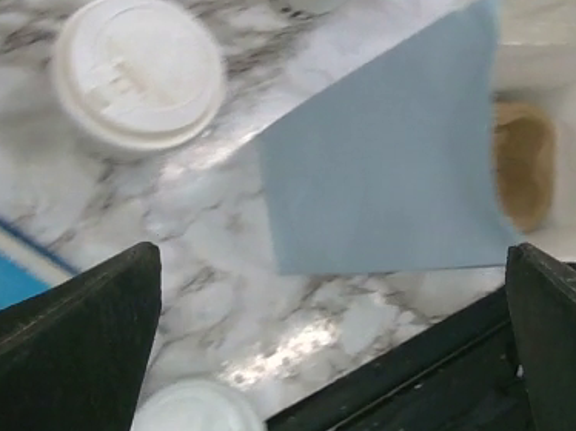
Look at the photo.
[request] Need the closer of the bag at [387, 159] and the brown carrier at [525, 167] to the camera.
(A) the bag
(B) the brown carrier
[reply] (A)
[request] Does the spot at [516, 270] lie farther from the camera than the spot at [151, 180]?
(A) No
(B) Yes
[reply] (A)
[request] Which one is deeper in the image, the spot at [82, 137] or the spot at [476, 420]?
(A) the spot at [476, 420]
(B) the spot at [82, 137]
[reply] (A)
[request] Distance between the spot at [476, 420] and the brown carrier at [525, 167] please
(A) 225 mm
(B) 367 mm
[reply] (A)
